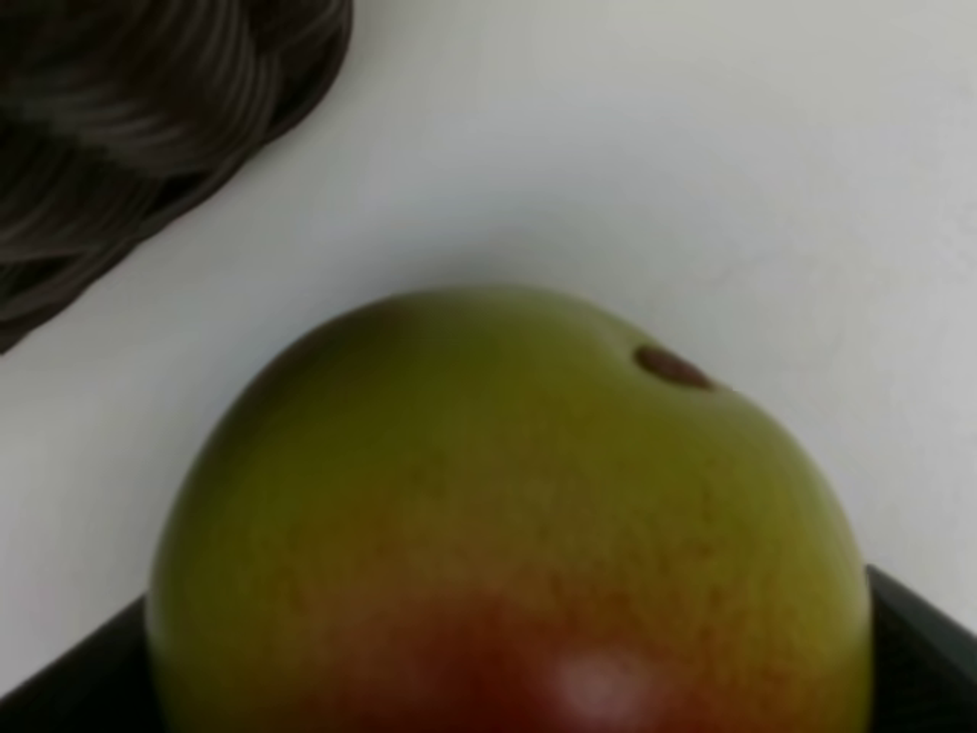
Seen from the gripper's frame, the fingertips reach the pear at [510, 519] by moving 3 mm to the left, 36 mm up and 38 mm back.
